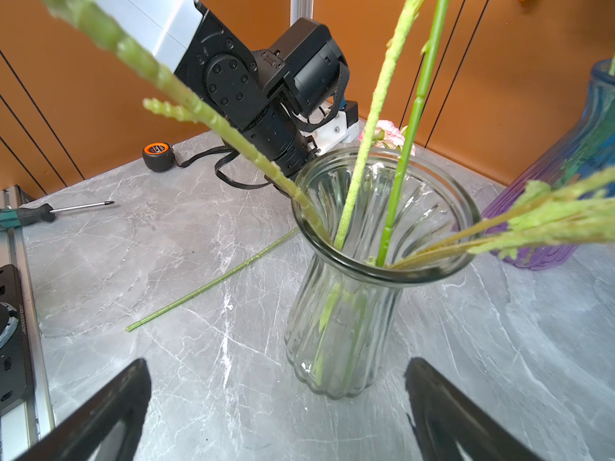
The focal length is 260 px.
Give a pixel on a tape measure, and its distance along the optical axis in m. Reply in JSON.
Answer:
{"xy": [156, 156], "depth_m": 0.462}

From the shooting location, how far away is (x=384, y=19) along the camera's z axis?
56.1cm

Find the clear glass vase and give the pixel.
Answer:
(356, 304)

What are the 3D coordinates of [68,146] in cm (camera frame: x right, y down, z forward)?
(-48.7, -16.0, 46.7)

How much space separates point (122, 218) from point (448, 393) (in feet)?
1.592

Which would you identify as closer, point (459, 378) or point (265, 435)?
point (265, 435)

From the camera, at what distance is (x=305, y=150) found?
0.989ft

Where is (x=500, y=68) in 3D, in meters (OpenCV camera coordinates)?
(0.324, -0.261, 0.477)

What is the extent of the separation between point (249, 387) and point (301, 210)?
0.224m

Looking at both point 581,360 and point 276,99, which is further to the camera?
point 581,360

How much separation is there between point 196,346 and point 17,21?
53.9cm

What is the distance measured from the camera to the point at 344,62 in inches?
10.08

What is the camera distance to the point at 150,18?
15.2 cm

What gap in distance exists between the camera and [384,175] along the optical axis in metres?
0.181

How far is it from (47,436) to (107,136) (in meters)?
0.632

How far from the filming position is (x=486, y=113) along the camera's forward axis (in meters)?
0.523

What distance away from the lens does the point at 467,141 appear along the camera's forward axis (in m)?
0.570

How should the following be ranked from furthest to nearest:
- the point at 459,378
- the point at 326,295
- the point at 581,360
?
the point at 581,360
the point at 459,378
the point at 326,295

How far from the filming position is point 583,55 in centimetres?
41.3
